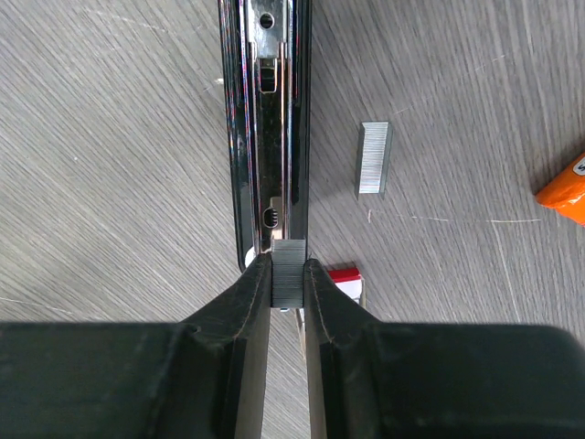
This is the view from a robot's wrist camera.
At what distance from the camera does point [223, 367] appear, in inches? Looks like 1.9 in.
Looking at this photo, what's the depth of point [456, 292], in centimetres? Maybe 22.3 cm.
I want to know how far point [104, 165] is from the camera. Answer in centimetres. The camera is 15.7 cm from point [104, 165].
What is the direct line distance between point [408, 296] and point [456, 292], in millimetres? approx 31 mm
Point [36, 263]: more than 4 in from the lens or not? Yes
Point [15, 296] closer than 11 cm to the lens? No
